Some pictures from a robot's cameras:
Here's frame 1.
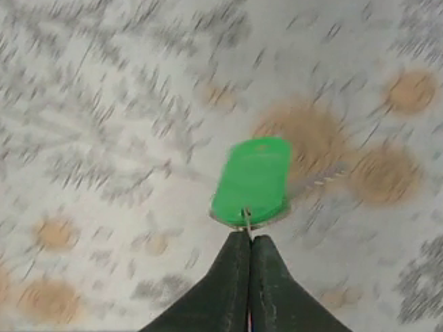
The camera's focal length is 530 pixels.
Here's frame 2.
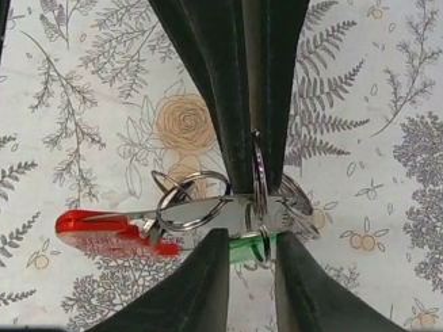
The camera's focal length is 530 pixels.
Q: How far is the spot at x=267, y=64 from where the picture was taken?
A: 12.3 cm.
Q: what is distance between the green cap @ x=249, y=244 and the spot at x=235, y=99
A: 4.6 cm.
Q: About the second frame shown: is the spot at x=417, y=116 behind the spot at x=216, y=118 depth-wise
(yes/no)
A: Yes.
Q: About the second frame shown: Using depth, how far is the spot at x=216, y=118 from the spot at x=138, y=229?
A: 4.7 cm.
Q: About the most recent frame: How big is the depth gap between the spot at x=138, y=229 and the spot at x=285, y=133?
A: 3.2 cm.
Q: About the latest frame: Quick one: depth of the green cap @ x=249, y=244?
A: 15.1 cm.
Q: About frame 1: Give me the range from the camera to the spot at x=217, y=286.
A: 10.1 cm.
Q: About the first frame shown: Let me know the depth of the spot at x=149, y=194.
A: 24.3 cm.
